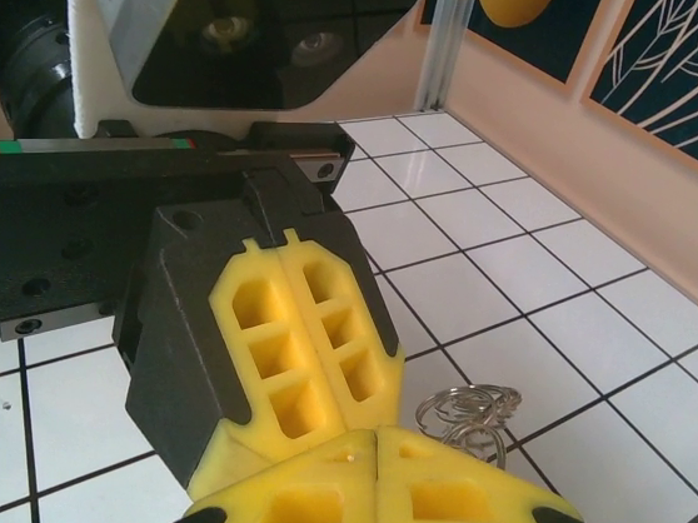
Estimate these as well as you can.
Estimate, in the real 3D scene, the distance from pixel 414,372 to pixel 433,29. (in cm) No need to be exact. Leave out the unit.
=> 61
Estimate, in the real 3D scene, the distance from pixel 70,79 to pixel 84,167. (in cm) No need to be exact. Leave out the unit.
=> 6
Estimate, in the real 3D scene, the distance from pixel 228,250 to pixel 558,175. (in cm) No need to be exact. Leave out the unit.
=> 66
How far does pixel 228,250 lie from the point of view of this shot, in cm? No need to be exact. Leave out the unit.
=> 11
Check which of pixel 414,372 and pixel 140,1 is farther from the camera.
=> pixel 414,372
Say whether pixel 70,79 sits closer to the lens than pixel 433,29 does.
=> Yes
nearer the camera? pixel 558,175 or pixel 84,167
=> pixel 84,167
